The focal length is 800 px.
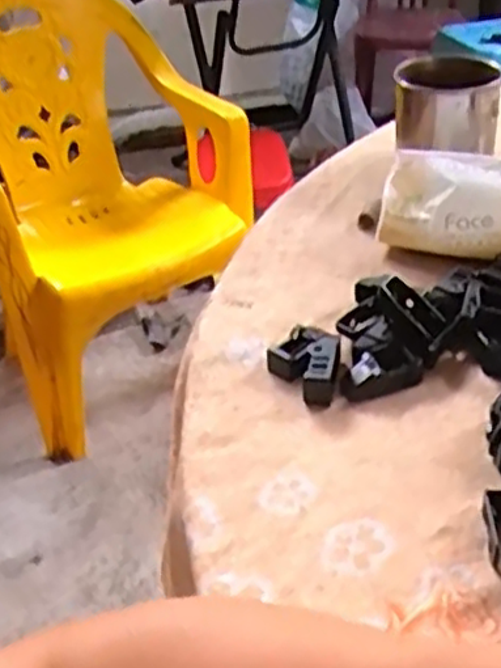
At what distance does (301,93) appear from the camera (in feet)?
9.082

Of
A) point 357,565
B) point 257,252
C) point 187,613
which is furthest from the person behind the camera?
point 257,252

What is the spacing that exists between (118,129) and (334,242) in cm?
215.6

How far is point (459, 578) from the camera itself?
1.247 ft

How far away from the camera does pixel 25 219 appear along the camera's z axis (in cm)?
160.8

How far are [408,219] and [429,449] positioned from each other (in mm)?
210

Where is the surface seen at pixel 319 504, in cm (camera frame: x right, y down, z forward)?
(3.7, 9.1, 42.6)

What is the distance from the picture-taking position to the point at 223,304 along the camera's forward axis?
0.576m

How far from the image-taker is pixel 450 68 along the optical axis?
2.347ft

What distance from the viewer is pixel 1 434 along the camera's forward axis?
1.613 metres

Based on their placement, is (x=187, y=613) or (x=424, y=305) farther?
(x=424, y=305)

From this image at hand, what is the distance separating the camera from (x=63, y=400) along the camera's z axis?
152.0 centimetres

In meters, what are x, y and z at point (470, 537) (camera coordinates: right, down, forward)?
(0.110, 0.102, 0.397)

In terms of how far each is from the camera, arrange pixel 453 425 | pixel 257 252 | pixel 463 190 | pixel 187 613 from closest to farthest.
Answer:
pixel 187 613
pixel 453 425
pixel 463 190
pixel 257 252

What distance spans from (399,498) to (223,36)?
2.064 m

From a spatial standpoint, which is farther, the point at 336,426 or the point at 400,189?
the point at 400,189

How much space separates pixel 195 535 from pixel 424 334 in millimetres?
192

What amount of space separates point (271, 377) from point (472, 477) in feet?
0.481

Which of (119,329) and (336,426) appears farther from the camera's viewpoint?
(119,329)

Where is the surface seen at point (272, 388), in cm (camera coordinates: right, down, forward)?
(1.4, 3.4, 50.8)

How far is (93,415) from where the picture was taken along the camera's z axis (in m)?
1.793

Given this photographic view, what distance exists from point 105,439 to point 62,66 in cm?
78.6

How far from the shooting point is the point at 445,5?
258.3 cm
